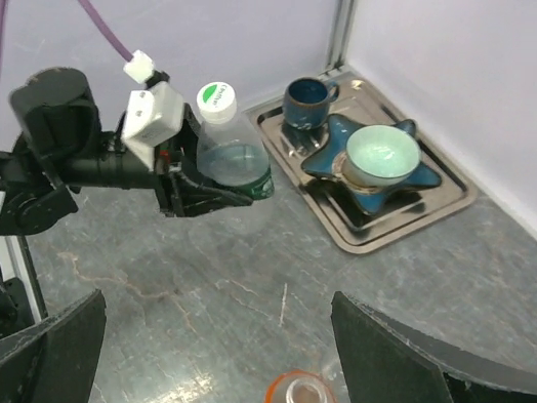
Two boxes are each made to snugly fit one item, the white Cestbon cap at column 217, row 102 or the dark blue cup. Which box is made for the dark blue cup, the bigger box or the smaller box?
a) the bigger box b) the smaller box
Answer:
a
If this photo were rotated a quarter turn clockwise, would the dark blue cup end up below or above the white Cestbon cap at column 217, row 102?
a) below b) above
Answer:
a
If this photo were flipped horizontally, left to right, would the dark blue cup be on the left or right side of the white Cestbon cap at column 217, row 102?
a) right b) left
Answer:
b
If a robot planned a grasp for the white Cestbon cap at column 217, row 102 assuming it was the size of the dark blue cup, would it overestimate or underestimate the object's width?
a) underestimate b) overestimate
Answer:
b
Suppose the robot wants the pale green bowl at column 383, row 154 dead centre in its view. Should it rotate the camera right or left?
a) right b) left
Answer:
a
